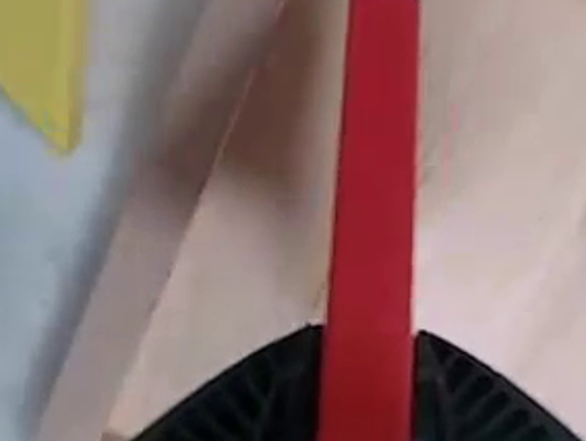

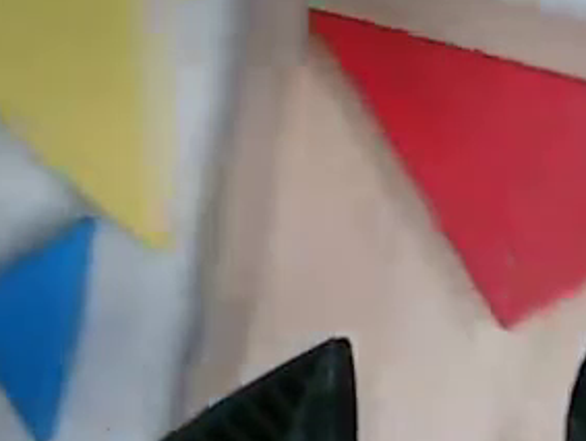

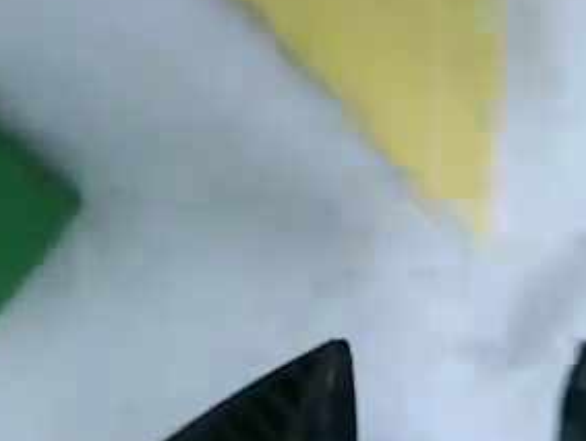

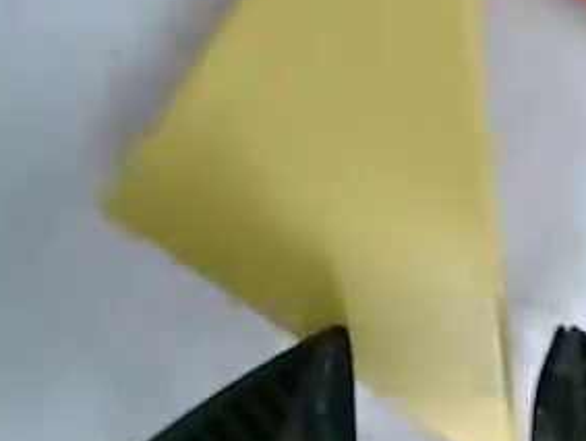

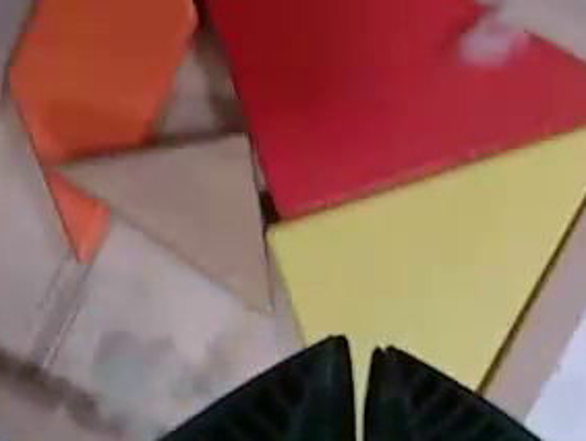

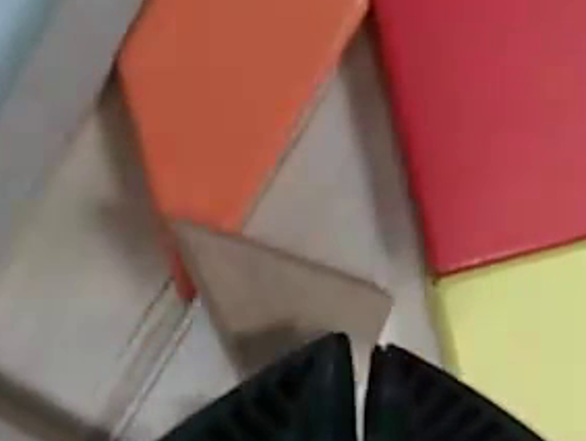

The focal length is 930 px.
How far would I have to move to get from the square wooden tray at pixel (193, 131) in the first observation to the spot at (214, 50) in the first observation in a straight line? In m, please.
0.012 meters
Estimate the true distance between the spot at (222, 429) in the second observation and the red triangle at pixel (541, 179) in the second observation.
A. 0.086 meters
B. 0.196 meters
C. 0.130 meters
A. 0.086 meters
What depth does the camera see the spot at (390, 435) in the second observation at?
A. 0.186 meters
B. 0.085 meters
A. 0.186 meters
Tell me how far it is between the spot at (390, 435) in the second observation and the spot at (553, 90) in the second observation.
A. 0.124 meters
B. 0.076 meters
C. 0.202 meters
B. 0.076 meters
